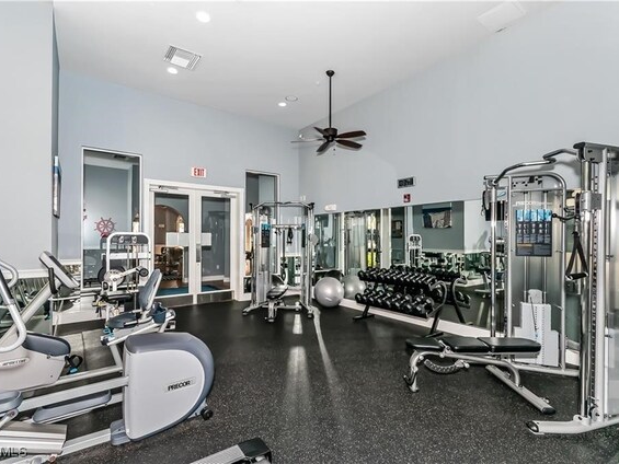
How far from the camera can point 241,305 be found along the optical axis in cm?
588

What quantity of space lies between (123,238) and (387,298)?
411 centimetres

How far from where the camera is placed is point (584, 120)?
10.4 feet

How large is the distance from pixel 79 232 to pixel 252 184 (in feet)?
10.8

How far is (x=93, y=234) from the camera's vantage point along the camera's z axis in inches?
196

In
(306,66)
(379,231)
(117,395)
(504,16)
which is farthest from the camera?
(379,231)

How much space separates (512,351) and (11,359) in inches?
146

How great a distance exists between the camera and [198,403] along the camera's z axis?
2.11 meters

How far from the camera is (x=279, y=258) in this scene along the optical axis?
5.90 metres

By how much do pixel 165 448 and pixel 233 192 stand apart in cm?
494

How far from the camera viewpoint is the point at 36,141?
314 cm

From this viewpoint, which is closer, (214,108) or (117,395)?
(117,395)

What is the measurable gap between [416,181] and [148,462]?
446cm

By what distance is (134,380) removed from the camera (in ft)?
6.17

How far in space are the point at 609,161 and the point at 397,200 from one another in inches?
116

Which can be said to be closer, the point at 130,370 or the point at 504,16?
the point at 130,370

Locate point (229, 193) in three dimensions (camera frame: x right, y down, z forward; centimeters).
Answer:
(-164, -80, 627)

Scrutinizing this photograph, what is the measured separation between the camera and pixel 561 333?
296cm

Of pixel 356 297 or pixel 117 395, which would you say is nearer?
pixel 117 395

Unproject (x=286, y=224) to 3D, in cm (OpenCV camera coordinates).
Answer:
(-42, -13, 554)

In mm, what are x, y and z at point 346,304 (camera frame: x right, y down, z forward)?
(691, 1367, 5834)

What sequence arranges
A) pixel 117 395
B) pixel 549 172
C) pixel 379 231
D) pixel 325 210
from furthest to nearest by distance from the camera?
pixel 325 210
pixel 379 231
pixel 549 172
pixel 117 395

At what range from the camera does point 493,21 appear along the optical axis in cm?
364
